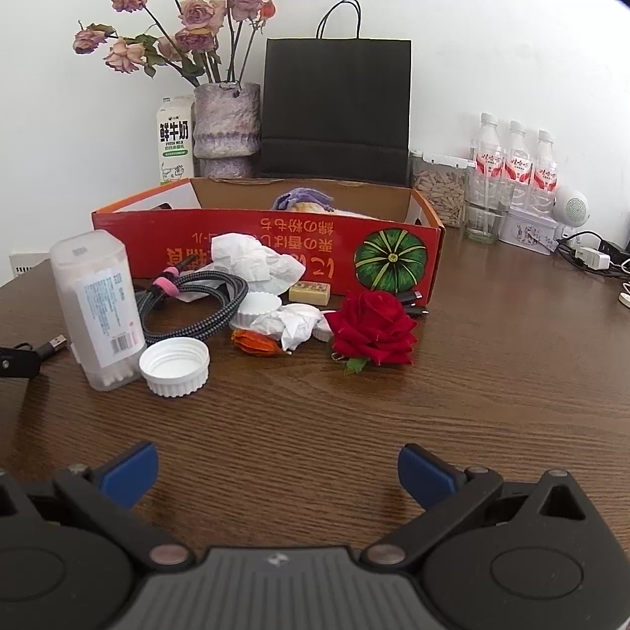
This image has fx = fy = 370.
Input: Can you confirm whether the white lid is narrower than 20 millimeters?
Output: Nope
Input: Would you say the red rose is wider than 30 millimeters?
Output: Yep
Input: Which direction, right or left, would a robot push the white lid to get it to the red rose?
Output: Right
